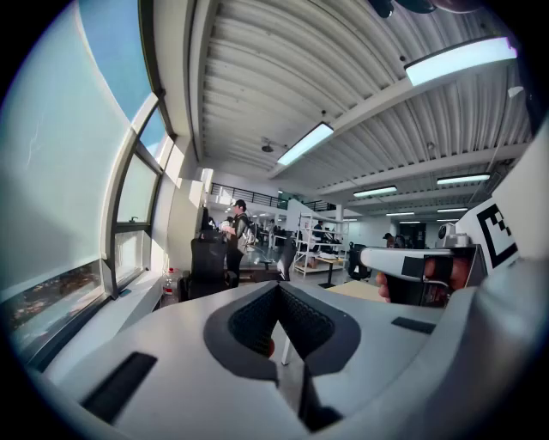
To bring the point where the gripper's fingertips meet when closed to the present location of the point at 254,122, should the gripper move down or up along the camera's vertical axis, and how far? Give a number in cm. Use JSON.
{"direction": "up", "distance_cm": 154.1}

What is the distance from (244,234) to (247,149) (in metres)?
1.74

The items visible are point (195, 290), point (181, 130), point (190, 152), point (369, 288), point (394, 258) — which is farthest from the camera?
point (190, 152)

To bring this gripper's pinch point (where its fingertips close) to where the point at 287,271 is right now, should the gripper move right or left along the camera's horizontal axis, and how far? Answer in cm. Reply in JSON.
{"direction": "right", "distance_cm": 19.1}

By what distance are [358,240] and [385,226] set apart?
1.24 meters

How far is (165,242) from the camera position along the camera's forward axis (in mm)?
1563

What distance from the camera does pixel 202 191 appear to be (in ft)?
6.16

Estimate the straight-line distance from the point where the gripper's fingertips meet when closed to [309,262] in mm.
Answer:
4130

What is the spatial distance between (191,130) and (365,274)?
448.5cm

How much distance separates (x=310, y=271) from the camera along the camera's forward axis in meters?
3.63

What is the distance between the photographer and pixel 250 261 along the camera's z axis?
11.777ft

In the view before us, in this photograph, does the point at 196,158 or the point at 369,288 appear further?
the point at 196,158

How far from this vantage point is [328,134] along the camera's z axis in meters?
1.37

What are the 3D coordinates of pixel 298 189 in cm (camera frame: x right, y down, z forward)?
(71.9, -93.2, 400.5)

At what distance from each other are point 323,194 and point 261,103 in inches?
130.96

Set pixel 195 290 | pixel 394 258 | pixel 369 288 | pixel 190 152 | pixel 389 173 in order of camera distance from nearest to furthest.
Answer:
pixel 394 258, pixel 369 288, pixel 195 290, pixel 190 152, pixel 389 173

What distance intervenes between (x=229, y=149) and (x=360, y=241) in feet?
18.33

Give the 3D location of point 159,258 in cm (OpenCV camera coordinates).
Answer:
(-170.5, 58.1, 150.9)

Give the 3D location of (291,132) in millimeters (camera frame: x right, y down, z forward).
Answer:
(260, -1407, 1887)

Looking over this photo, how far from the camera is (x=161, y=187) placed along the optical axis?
1548 mm

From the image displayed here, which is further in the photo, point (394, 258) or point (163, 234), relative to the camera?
point (163, 234)

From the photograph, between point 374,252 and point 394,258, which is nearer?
point 394,258

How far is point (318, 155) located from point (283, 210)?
331.4cm

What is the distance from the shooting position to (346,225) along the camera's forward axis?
14.517 ft

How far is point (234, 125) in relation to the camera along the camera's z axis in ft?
5.95

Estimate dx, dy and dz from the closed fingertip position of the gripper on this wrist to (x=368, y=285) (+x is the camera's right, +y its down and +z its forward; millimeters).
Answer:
(1052, 707, 1089)

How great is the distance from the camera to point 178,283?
143.7cm
